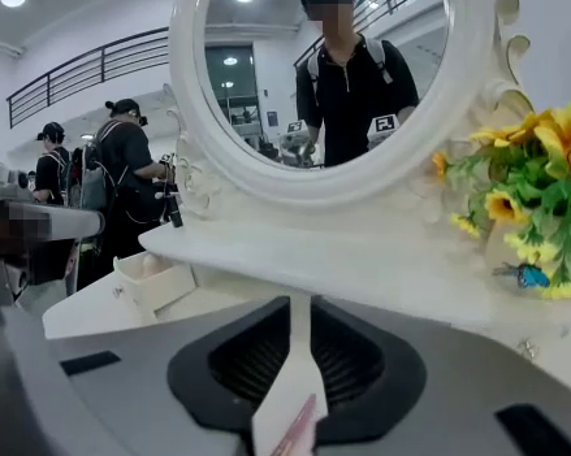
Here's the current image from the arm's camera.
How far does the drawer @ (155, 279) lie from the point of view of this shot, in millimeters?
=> Approximately 294 millimeters.
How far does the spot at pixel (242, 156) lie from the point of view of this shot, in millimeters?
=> Approximately 324 millimeters.
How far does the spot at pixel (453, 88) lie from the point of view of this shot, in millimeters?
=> Approximately 137 millimeters.
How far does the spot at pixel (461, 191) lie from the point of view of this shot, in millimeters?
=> Approximately 175 millimeters.
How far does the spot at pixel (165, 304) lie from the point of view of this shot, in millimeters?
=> Approximately 312 millimeters.
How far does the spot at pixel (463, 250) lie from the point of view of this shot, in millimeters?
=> Approximately 190 millimeters.
